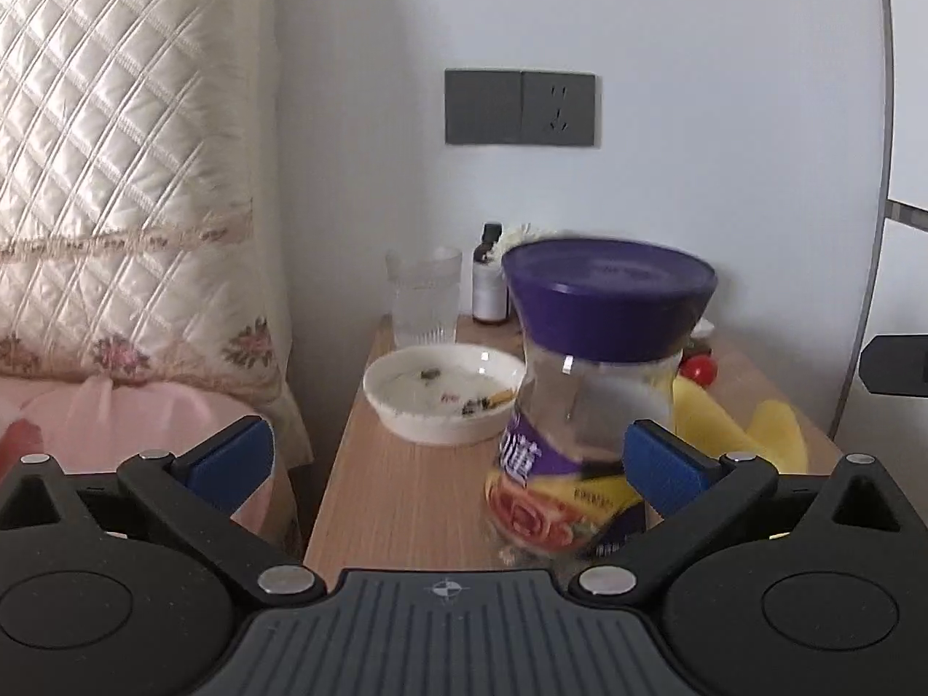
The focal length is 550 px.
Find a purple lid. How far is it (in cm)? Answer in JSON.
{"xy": [595, 300], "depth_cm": 20.5}
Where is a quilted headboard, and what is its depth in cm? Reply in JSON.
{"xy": [73, 149], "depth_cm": 44.9}
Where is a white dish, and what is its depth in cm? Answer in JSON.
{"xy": [417, 389], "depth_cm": 44.9}
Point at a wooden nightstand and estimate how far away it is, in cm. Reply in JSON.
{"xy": [400, 504], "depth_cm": 31.9}
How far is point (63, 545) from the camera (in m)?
0.056
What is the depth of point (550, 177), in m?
0.600
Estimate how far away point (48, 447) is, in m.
0.333
